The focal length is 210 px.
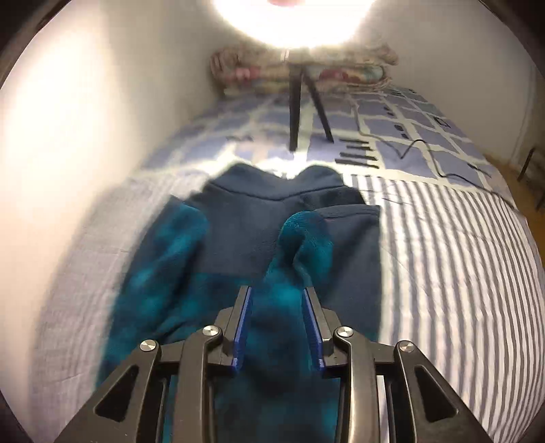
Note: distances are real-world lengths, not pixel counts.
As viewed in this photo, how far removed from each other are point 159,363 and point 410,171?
0.455 m

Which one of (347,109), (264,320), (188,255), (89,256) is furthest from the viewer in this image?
(347,109)

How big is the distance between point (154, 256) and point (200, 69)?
89.4cm

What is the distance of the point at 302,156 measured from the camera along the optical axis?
1.300 ft

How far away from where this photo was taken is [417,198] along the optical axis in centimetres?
28.5

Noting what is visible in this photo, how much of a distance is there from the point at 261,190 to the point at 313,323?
232 mm

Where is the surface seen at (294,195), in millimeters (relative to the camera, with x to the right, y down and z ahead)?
(33, -54, 276)

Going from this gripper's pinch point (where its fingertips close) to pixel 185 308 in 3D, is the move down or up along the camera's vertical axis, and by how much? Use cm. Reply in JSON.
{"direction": "down", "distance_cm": 3.6}

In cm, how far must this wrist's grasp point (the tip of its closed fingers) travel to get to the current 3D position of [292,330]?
4.9

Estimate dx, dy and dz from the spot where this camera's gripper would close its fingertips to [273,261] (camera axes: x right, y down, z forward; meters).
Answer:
(0.002, -0.011, 0.082)

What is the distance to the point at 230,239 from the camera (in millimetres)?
242

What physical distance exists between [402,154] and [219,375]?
50.2 centimetres

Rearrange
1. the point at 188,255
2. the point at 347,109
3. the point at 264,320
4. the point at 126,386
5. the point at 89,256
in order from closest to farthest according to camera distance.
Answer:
the point at 126,386 < the point at 264,320 < the point at 188,255 < the point at 89,256 < the point at 347,109

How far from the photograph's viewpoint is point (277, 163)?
391mm

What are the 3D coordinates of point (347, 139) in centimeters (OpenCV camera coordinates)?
(18.2, -22.7, 43.3)

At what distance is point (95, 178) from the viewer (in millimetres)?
383

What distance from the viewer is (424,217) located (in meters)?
0.261

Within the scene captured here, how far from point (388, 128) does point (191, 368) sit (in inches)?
25.24

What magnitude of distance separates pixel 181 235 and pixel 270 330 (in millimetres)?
151

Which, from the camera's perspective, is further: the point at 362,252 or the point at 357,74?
the point at 357,74

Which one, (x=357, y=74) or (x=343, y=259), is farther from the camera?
(x=357, y=74)

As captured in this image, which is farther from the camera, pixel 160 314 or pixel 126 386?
pixel 160 314

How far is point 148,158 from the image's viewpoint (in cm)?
54.5

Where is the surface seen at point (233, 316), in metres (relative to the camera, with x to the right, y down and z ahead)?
(-0.017, 0.037, 0.090)

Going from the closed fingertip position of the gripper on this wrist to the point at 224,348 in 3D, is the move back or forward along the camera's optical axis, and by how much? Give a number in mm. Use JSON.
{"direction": "back", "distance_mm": 58}

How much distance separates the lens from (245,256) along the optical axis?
0.226m

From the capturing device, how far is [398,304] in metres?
0.189
